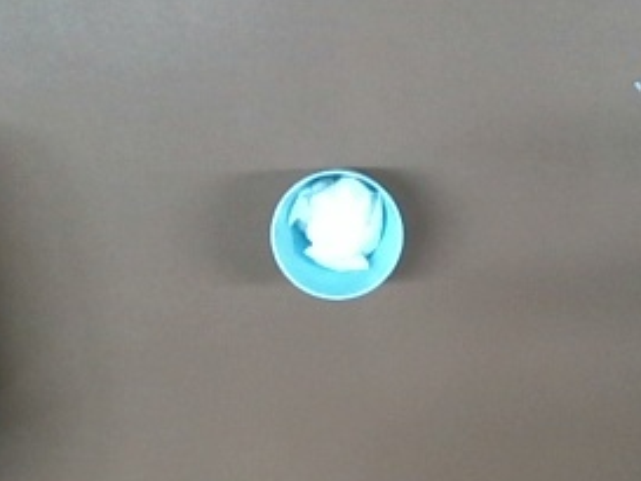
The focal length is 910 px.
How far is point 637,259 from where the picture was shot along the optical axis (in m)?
0.606

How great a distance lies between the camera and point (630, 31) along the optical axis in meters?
0.575

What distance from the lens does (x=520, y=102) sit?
589 mm

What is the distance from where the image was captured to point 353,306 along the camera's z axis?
0.625 m

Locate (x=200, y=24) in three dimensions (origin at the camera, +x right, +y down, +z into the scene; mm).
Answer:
(-76, -139, 590)

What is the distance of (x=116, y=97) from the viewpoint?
603 millimetres

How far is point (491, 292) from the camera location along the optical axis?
618 millimetres

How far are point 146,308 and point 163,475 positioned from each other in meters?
0.125

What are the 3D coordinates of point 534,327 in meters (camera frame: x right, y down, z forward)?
(0.147, 0.060, 0.621)

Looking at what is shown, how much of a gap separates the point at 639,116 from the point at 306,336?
0.877 ft

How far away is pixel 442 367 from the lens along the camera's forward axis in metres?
0.631

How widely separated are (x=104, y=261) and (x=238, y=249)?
0.092m

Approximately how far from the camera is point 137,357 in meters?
0.641

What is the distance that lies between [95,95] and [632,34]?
0.351 m

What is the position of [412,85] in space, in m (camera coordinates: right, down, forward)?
(0.060, -0.101, 0.591)

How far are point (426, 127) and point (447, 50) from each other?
5.1cm

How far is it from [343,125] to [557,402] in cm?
24.4

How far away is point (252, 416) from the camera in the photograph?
0.646m
